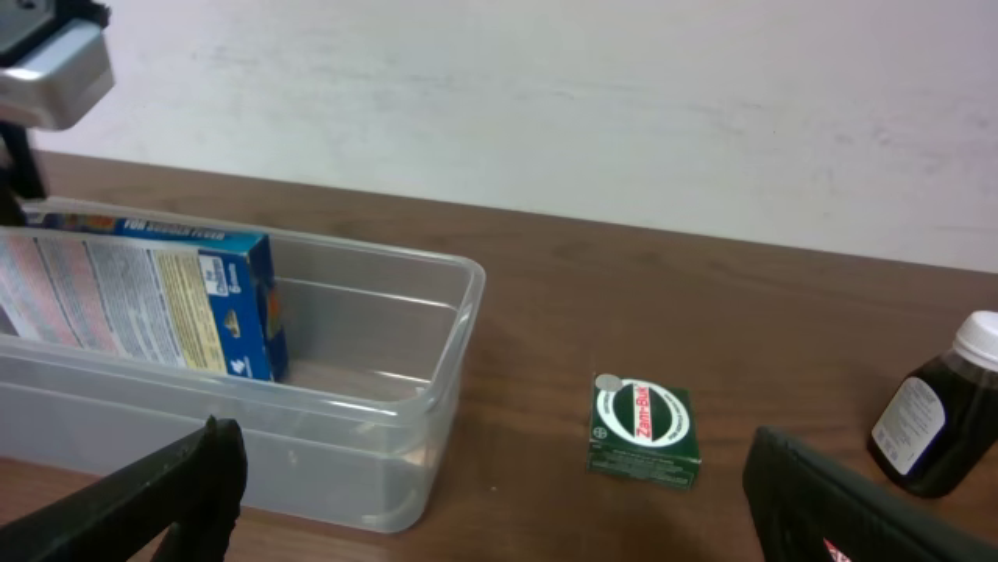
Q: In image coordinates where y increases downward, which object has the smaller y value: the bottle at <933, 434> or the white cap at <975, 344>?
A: The white cap
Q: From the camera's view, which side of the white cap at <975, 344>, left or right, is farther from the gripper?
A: Right
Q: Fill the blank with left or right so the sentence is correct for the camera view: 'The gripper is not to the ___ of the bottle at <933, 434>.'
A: Right
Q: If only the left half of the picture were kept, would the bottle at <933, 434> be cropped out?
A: Yes
